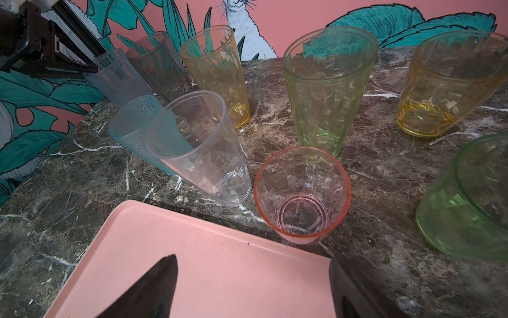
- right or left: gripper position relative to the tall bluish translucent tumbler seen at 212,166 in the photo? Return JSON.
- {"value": "right"}
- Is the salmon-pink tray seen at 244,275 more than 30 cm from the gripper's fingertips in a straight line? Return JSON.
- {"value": false}
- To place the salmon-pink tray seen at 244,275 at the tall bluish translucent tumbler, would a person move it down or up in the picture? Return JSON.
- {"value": "up"}
